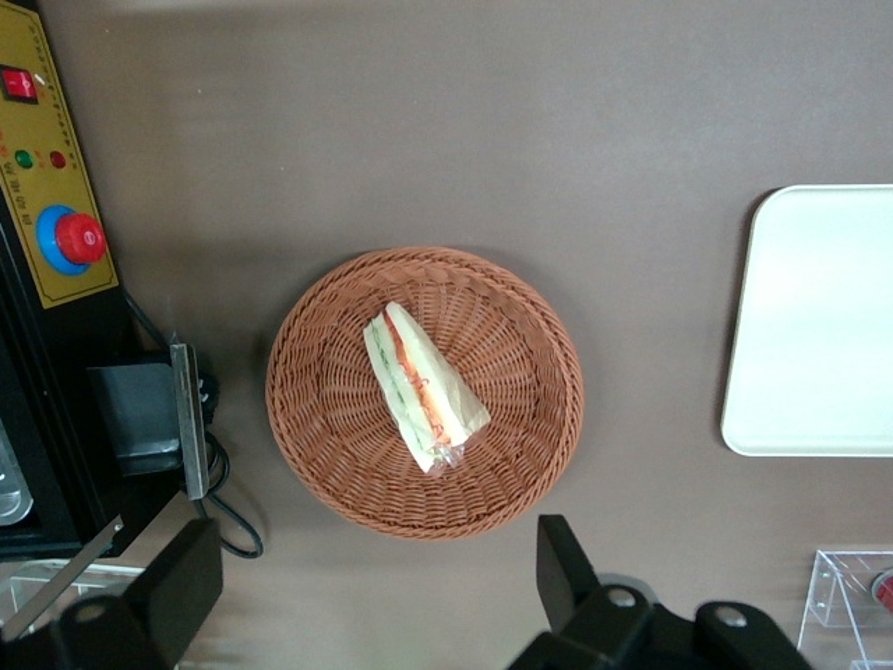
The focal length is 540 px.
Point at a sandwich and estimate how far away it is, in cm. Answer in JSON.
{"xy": [423, 387], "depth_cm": 45.0}
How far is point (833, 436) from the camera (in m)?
0.547
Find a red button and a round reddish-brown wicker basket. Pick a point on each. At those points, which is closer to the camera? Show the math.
Red button: at (83, 239), depth ≈ 44.6 cm
Round reddish-brown wicker basket: at (335, 475), depth ≈ 54.8 cm
Depths: 44.6 < 54.8
Closer to the camera: red button
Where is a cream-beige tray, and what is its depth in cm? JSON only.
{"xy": [823, 321], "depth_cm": 51.1}
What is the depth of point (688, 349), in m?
0.528
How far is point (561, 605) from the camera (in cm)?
12.0
